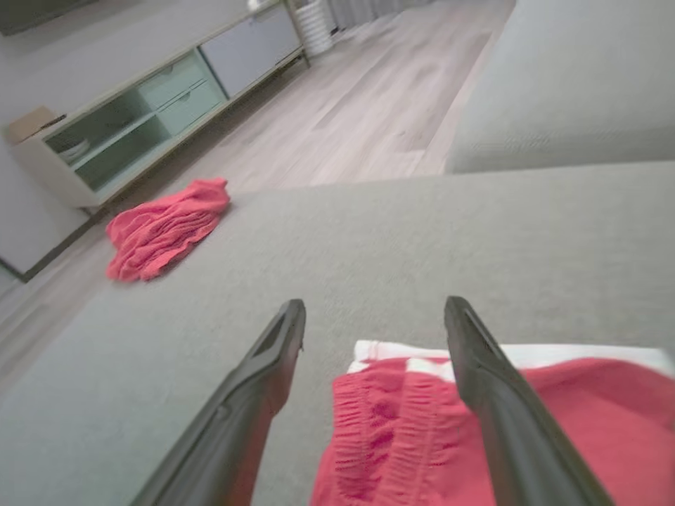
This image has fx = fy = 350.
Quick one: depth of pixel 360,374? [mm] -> It's about 192 mm away.
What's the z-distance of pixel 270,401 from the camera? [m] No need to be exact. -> 0.08 m.
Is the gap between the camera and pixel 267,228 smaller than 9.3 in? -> no
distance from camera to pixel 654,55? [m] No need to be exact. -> 0.42 m from the camera.
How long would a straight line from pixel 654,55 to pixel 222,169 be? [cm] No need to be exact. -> Roughly 183 cm.
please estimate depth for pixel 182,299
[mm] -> It's 403 mm away.
